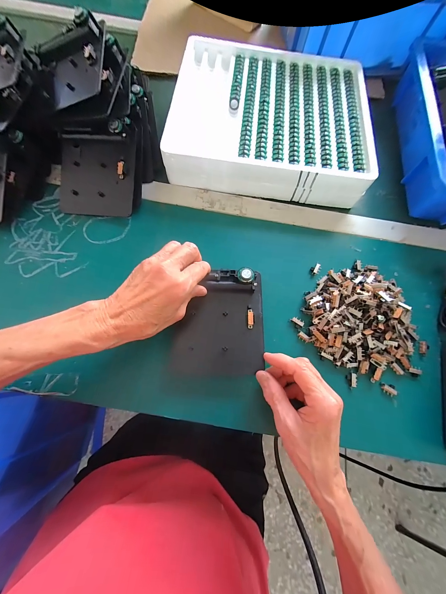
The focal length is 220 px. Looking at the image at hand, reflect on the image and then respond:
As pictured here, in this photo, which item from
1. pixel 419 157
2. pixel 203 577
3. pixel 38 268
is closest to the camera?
pixel 203 577

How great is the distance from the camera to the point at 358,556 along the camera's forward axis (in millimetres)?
196

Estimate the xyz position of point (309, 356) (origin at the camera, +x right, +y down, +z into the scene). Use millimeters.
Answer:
(114, 77, 287)

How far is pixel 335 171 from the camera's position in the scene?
0.330 m

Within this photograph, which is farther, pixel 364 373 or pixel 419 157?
pixel 419 157

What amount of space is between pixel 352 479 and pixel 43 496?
42.33 inches

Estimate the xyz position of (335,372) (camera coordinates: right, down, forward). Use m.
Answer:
(0.144, 0.097, 0.280)

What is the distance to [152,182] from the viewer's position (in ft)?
1.178

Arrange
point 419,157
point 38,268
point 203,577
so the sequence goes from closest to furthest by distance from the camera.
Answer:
1. point 203,577
2. point 38,268
3. point 419,157

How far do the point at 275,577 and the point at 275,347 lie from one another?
1085mm

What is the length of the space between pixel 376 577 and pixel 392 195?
502mm

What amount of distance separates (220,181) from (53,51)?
29.6 cm

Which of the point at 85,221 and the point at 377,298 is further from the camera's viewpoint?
the point at 85,221

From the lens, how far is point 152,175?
0.361 metres

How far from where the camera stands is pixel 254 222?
0.351 meters

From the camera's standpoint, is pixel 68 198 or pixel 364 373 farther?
pixel 68 198

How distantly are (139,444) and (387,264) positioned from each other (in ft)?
1.672

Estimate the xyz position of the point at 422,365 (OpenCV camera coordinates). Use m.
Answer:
(0.262, 0.090, 0.287)

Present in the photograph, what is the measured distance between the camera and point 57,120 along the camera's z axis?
304 millimetres

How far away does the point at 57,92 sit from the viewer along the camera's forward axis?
311 mm

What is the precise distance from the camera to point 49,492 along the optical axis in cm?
36.1

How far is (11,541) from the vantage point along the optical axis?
0.952 feet

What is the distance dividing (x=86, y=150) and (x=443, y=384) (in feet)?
1.936
